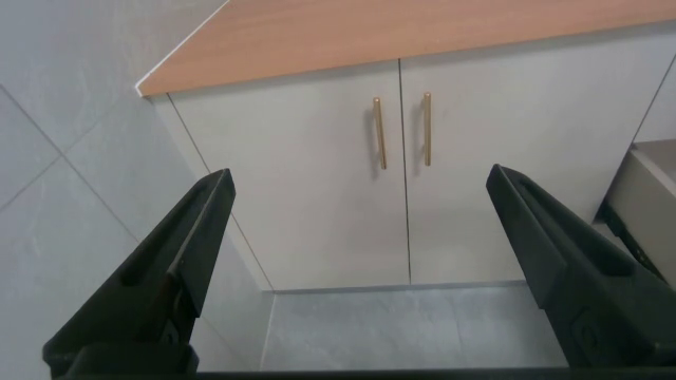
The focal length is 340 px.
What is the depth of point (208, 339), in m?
0.726
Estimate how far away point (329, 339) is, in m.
0.998
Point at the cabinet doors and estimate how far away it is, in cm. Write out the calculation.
Pixel: (424, 181)
Edges: (406, 161), (627, 150)
Apparent size = √((627 − 406)² + (161 − 150)²) = 221 px
Physical size ≈ 41.0 cm
Depth = focal length × physical size ÷ apparent size = 340 × 41.0 ÷ 221 = 63.1 cm
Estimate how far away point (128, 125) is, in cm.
54.4
